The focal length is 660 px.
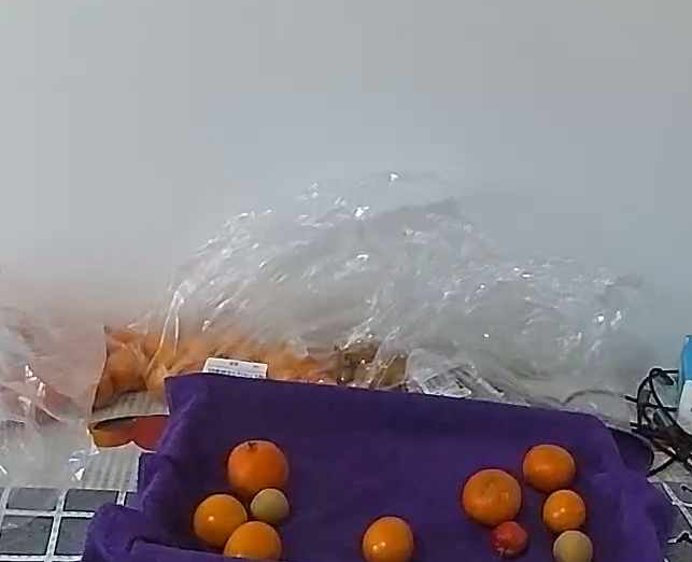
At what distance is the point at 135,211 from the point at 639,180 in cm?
50.6

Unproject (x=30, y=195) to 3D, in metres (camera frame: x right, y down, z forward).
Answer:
(-0.296, -0.096, 0.583)

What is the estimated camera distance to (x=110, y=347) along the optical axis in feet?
1.90

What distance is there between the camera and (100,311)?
0.63 metres

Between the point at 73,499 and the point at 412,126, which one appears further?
the point at 412,126

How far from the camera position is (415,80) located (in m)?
0.60

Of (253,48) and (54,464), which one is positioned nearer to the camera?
(54,464)

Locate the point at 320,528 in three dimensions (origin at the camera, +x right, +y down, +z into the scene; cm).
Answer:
(-1.6, 16.0, 40.8)

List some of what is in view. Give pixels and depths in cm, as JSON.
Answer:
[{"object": "small red fruit", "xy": [508, 538], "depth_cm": 39.3}]

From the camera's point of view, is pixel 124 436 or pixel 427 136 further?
pixel 427 136

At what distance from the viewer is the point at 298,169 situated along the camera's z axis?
61.2cm

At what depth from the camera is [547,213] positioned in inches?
25.64

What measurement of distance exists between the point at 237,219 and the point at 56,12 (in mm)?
264

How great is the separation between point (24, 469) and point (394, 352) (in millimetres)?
321

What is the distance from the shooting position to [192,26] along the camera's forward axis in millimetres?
557

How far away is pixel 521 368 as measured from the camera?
61.1 cm

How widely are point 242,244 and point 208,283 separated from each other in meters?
0.05

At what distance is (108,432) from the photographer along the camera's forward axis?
50.5 centimetres
